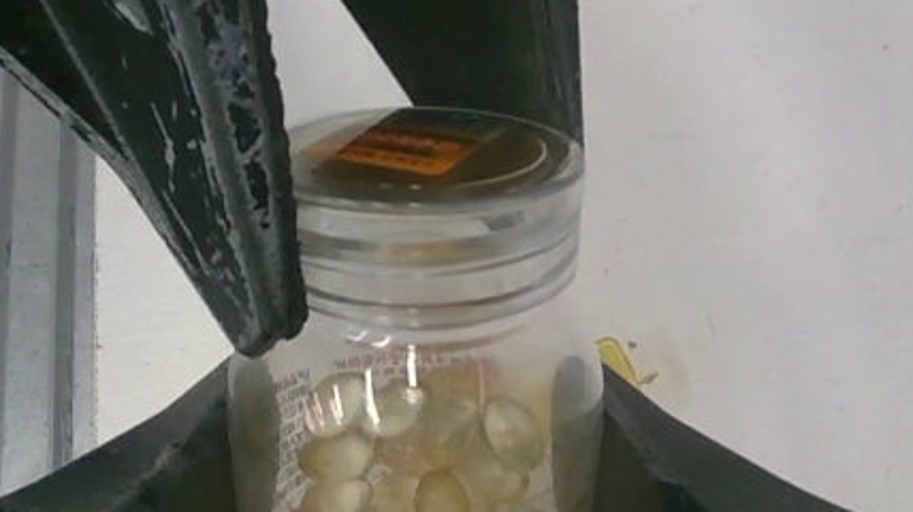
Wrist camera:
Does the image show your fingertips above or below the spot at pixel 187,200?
below
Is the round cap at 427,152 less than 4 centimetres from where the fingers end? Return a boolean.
false
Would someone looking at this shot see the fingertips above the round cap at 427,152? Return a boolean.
false
